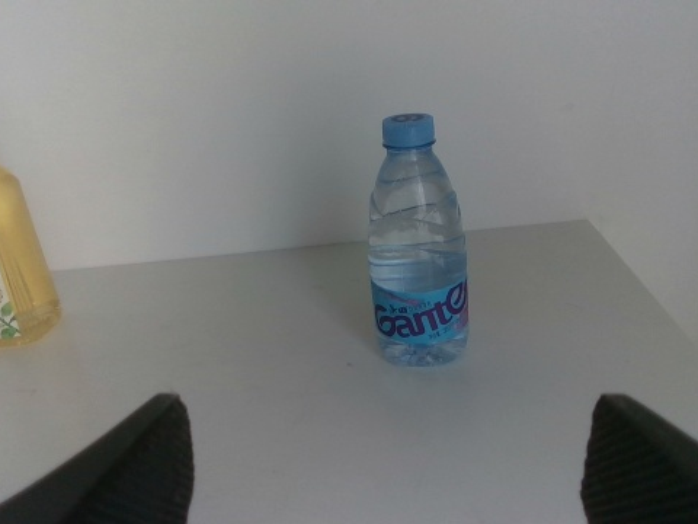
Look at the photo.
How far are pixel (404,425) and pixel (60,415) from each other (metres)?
0.224 metres

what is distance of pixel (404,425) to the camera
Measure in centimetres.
38.9 centimetres

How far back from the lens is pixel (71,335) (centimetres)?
52.9 centimetres

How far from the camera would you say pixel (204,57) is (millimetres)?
568 millimetres

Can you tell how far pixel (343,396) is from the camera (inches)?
16.6 inches

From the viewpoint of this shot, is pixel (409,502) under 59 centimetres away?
yes

